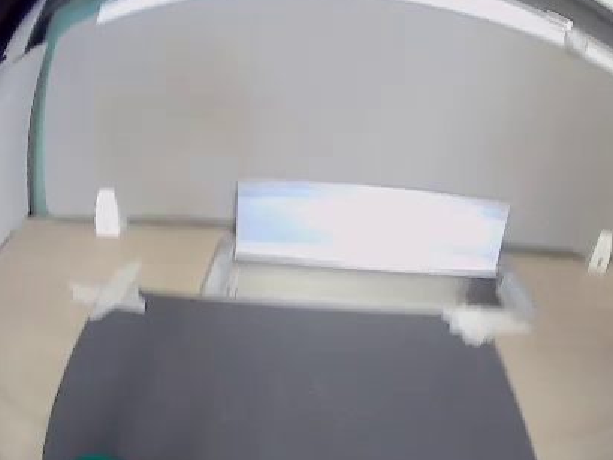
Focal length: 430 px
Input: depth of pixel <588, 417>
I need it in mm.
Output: The camera is 258 mm from pixel <588, 417>.
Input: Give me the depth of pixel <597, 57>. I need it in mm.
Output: 351 mm from the camera.
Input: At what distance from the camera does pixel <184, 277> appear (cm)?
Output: About 41.4 cm.
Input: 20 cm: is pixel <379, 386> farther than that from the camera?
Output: yes
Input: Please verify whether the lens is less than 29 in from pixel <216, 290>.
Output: yes
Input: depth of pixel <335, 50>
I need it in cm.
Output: Maybe 38.7 cm.
